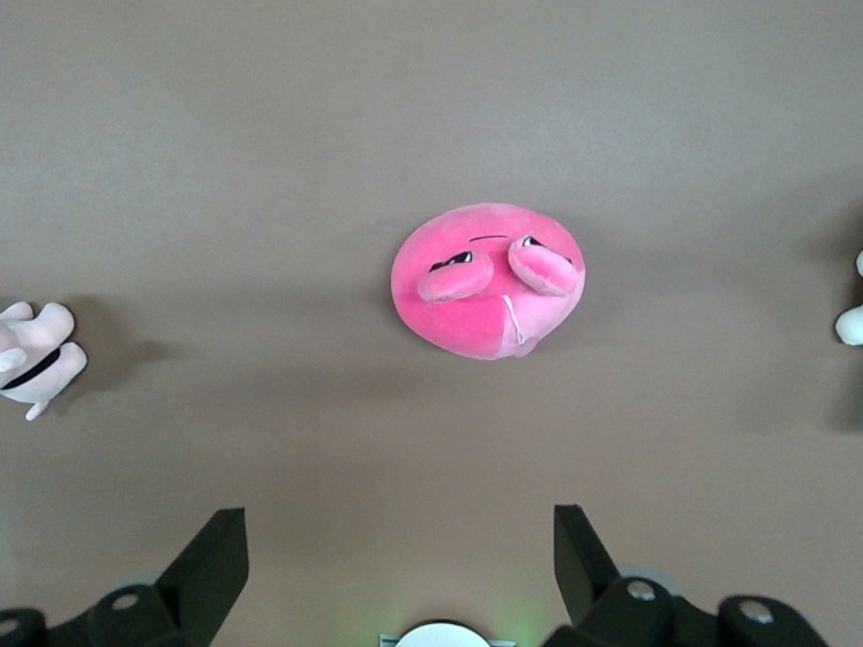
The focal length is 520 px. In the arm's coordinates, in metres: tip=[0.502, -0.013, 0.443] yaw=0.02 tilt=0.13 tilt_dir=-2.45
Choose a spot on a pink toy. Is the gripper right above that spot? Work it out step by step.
Pink toy: pixel (490, 275)
Going straight down, the gripper lands at: (455, 322)
Error right in the picture ≈ 0.030 m
Error up in the picture ≈ 0.048 m
Picture right, in the arm's axes = (cos(yaw), sin(yaw)) = (cos(0.02), sin(0.02)) = (1.000, 0.020)
Picture up, in the arm's axes = (-sin(yaw), cos(yaw)) = (-0.020, 1.000)
Move = error right · picture right + error up · picture up = 0.030 · (1.000, 0.020) + 0.048 · (-0.020, 1.000) = (0.029, 0.049) m
Goal = tip + move = (0.502, -0.013) + (0.029, 0.049) = (0.531, 0.036) m
Length of the move = √(0.029² + 0.049²) = 0.057 m
Lined up (within 0.02 m)? 0.057 ≥ 0.02, so no
